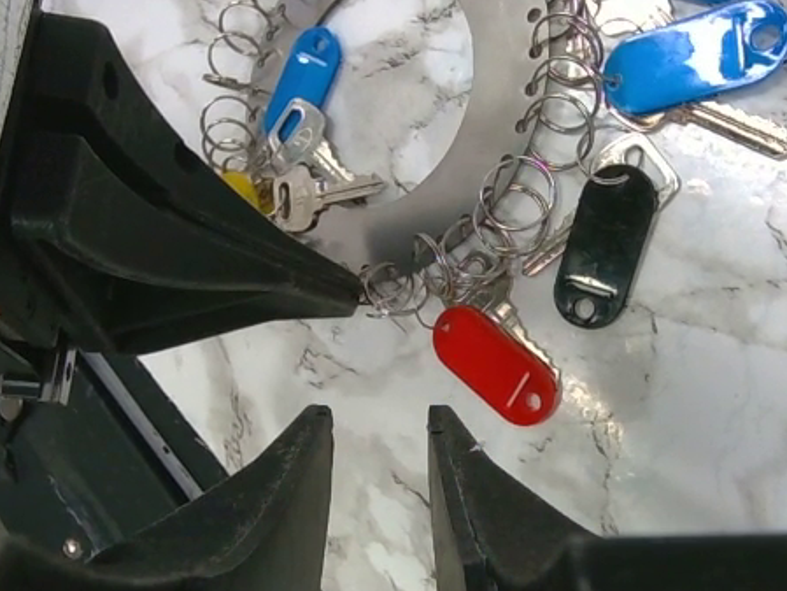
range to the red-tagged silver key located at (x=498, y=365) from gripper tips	7.9 centimeters
